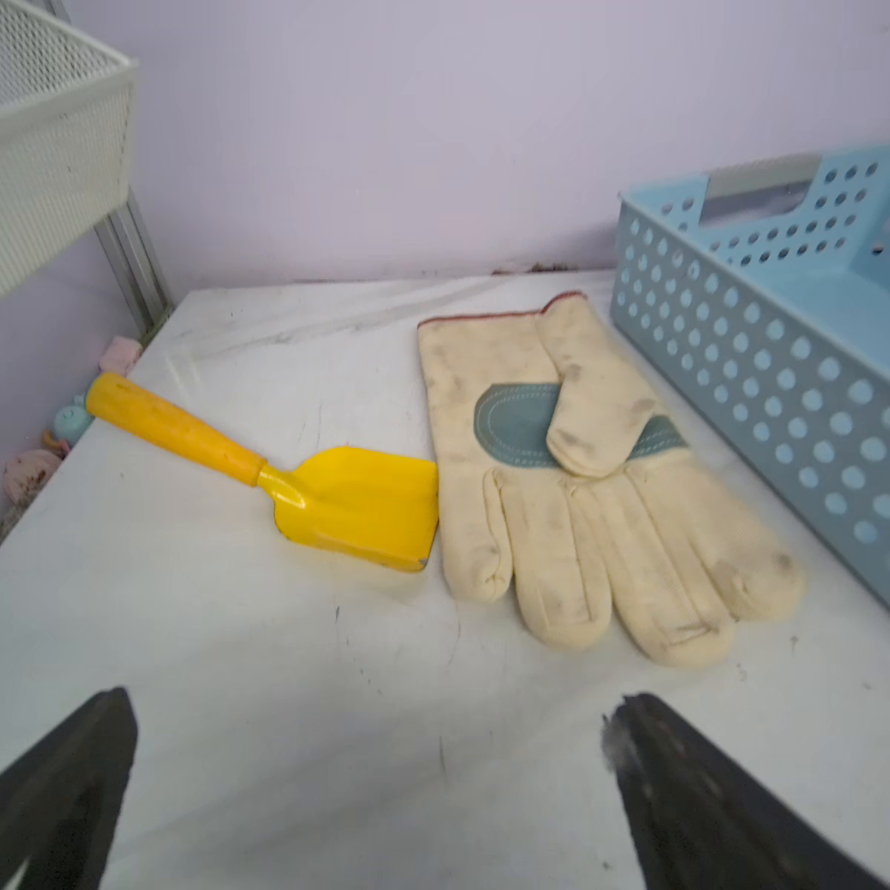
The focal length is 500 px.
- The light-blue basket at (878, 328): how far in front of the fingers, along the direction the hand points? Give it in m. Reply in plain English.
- Measured along the approach axis, the fingertips are short of the light-blue basket at (878, 328) by 0.267m.
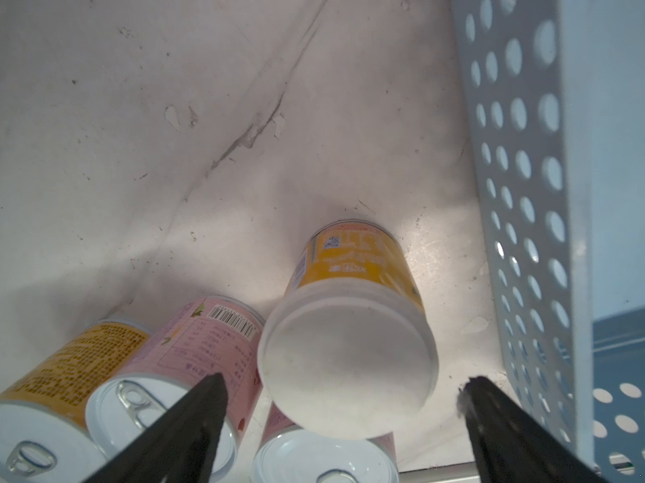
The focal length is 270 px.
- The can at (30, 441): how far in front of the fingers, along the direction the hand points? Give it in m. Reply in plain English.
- Measured along the approach axis, the fingertips are short of the can at (30, 441) by 0.021m.
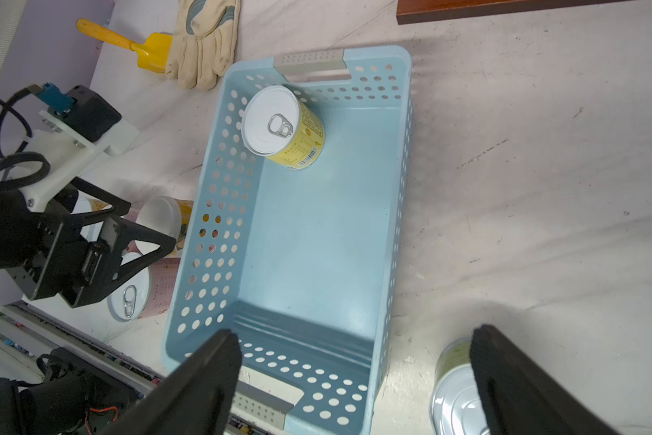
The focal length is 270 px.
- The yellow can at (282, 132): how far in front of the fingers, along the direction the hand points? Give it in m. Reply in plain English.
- Measured along the approach axis, the fingertips are short of the yellow can at (282, 132) by 0.219m.
